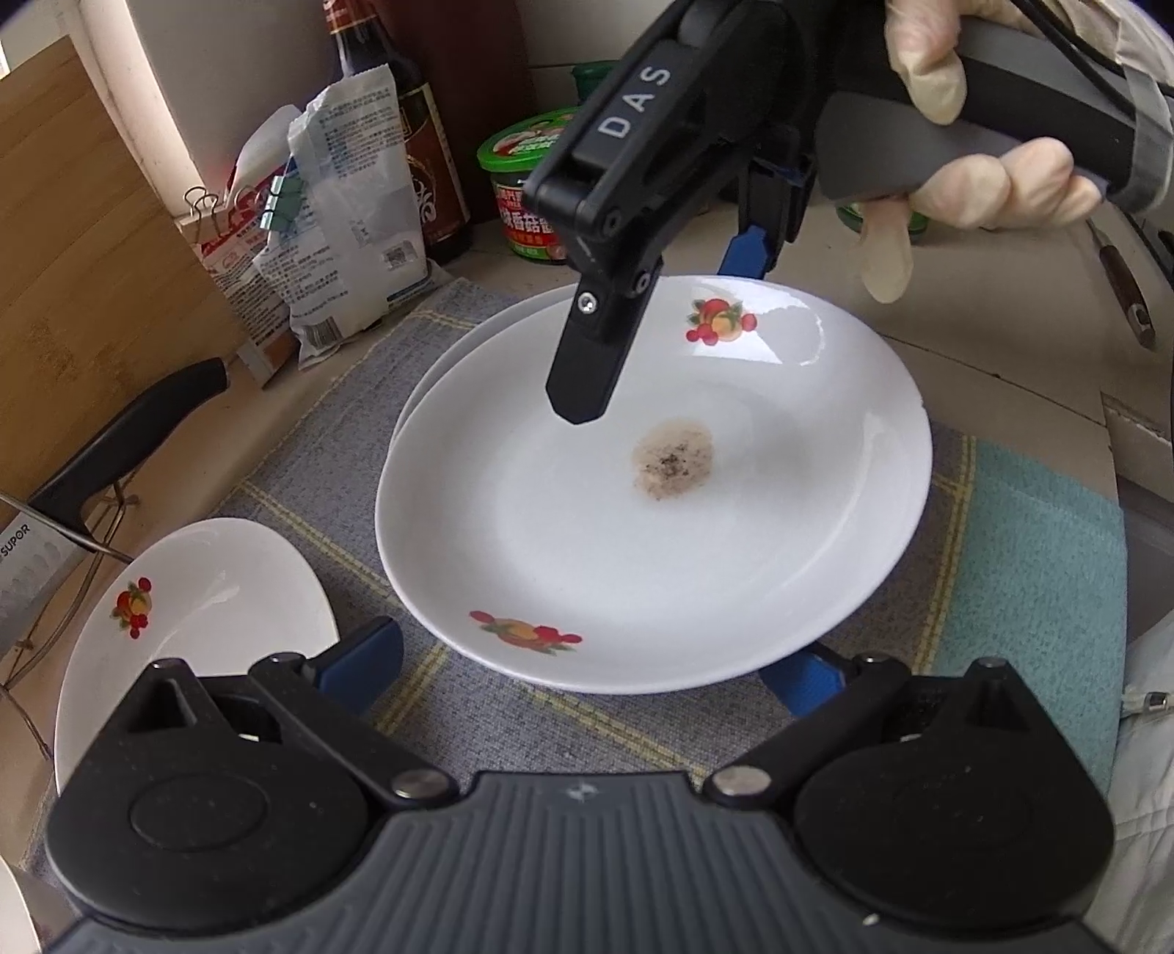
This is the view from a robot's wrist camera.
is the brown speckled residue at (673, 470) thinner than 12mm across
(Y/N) N
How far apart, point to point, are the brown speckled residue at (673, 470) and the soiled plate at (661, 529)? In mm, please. 24mm or so.
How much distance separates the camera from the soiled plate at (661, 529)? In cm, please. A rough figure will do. I'd estimate 16cm.
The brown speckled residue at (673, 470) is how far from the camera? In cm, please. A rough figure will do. It's roughly 18cm from the lens.
